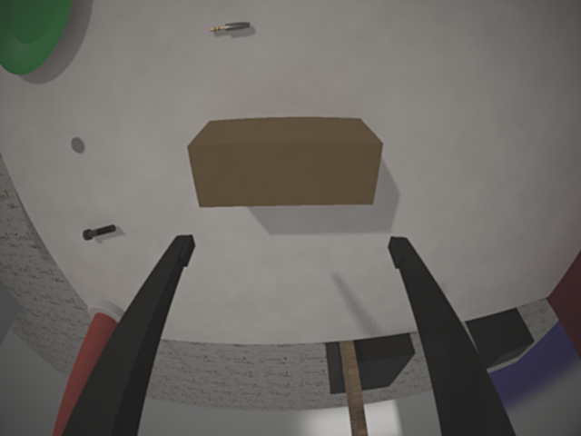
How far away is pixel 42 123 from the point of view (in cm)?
21.4

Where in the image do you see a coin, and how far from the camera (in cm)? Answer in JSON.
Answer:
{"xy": [77, 144], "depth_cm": 23.4}

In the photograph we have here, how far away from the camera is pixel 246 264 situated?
1.135 ft

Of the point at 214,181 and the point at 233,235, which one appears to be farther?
the point at 233,235

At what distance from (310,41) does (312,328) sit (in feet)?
1.382

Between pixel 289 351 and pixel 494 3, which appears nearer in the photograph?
pixel 494 3

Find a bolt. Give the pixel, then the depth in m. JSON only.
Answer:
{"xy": [96, 232], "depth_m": 0.296}

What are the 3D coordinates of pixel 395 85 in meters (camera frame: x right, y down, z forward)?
(0.097, -0.122, 0.217)

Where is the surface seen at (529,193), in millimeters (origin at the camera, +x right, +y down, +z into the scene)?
(349, -36, 286)

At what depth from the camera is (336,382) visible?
131.2cm

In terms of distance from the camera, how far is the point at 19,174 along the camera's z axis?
0.248 meters

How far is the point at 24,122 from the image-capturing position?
0.680 feet

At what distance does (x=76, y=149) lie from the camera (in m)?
0.237

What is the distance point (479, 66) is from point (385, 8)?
0.115m

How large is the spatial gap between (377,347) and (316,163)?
129.1cm

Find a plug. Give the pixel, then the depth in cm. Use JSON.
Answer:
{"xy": [232, 26], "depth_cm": 18.0}

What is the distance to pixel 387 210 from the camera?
0.300m

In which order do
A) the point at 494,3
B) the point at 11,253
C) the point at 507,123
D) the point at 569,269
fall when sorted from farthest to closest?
the point at 11,253 > the point at 569,269 > the point at 507,123 > the point at 494,3

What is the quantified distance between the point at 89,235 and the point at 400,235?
413 millimetres

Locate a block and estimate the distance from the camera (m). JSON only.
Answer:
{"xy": [285, 162], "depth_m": 0.191}

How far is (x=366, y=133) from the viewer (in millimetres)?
200
